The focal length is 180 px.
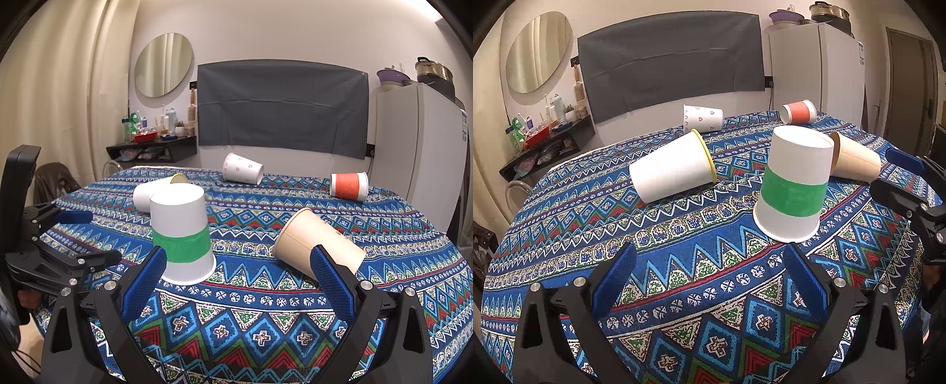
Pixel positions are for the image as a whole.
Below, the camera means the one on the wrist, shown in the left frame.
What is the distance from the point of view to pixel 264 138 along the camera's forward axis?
108.9 centimetres

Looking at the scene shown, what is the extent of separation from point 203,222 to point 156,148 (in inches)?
42.66

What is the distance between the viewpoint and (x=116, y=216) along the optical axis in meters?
0.29

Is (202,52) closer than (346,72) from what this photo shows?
No

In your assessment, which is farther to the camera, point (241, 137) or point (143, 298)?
point (241, 137)

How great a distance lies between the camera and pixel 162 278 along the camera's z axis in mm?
170

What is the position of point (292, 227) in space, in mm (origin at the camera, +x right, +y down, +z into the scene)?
(57, 31, 172)

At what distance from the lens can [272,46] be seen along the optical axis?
84.6 cm

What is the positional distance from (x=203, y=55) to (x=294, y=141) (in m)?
0.88

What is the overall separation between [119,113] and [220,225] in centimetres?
141.1

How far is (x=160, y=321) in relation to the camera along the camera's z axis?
124mm

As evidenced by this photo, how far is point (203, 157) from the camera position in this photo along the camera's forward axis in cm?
125.2

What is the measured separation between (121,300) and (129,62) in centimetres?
176.2

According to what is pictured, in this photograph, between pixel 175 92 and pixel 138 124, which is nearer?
pixel 175 92

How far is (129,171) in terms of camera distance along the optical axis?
1.864ft

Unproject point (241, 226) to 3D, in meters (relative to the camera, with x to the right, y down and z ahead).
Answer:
(0.010, 0.045, 0.281)

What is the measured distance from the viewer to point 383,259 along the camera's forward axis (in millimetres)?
183

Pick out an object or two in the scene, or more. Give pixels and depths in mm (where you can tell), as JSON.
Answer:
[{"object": "shelf", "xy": [150, 148], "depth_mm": 1077}, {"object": "fridge", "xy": [419, 142]}, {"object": "tan cup", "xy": [318, 240]}]
